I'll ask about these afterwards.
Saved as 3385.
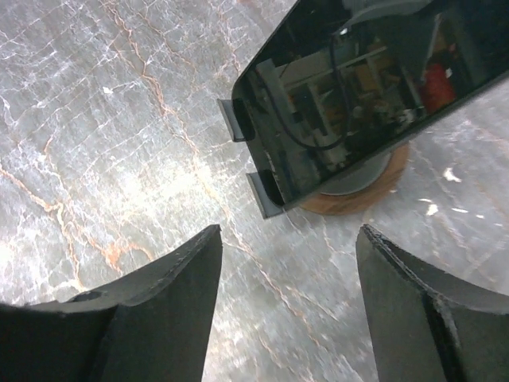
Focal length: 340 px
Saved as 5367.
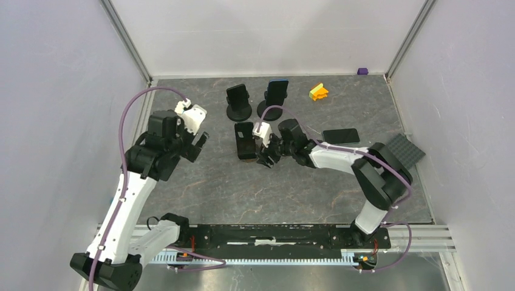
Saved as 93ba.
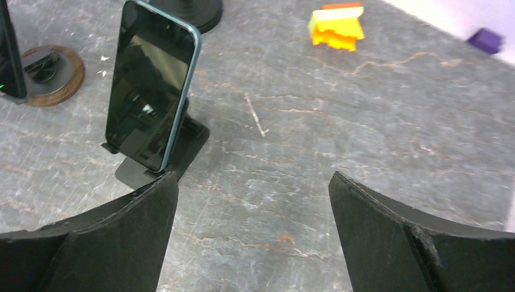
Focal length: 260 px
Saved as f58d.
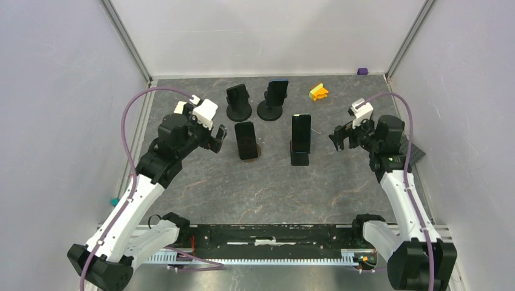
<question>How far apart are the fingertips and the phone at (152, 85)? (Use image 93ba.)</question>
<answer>13.5 cm</answer>
